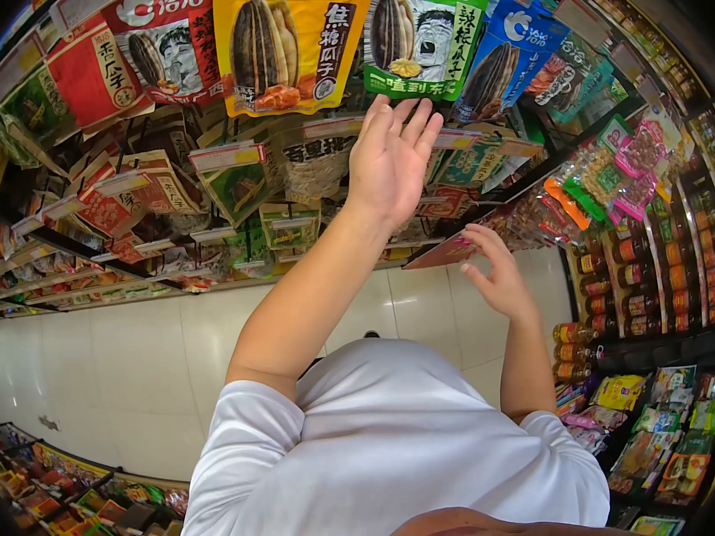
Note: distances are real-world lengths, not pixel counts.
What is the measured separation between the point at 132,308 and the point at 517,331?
7.632 feet

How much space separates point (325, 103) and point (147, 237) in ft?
2.24

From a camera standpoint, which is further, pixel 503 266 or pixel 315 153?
pixel 315 153

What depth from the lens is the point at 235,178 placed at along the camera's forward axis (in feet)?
1.28

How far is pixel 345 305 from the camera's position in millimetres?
308

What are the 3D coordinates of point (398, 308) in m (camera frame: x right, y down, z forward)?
(0.237, 0.231, 1.554)

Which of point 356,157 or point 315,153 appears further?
point 315,153

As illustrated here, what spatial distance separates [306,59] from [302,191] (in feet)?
1.02

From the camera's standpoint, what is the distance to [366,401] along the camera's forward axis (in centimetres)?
29.3

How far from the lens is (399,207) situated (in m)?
0.27

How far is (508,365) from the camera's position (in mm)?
390

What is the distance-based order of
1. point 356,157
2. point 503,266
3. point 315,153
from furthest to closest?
point 315,153, point 503,266, point 356,157

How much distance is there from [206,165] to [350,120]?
189mm

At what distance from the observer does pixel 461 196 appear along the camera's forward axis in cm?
78.5

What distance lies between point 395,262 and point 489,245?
109.5 centimetres

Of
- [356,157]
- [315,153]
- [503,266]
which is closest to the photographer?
[356,157]

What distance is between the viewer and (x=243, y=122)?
1.178 feet

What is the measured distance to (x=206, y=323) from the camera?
4.113 ft

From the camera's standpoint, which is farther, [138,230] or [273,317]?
[138,230]

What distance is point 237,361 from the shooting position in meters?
0.28

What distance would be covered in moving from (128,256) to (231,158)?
0.66 meters

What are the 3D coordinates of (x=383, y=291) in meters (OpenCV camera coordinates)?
(0.151, 0.137, 1.601)

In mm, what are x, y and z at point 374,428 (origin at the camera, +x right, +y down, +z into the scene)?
(18, 160, 240)
